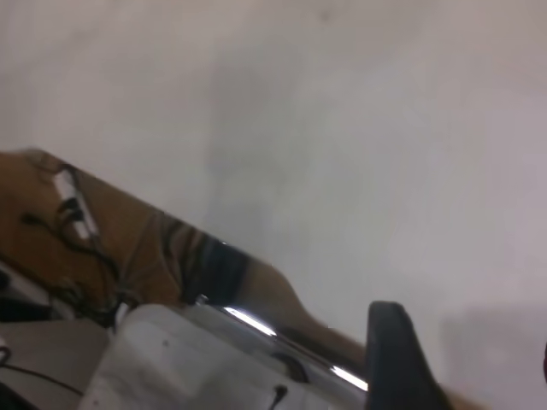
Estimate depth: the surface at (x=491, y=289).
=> 41.4 centimeters
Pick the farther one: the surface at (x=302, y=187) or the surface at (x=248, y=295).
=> the surface at (x=248, y=295)
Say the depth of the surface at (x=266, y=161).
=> 49.6 centimeters
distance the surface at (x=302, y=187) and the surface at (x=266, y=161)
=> 4.5 centimeters
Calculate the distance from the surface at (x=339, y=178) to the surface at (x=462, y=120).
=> 11.3 centimeters
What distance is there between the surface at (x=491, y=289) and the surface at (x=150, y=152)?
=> 34.5 centimeters
